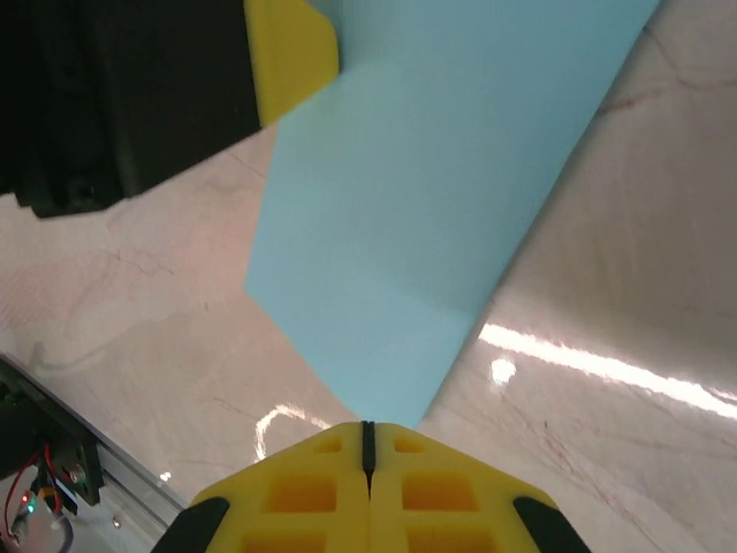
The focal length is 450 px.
Point (404,65) appears at a camera distance of 124mm.
Point (532,250) appears at a camera distance of 117mm.
The sheet at (426,207) appears at a camera distance of 132mm.
Point (189,387) appears at a camera distance of 240mm.
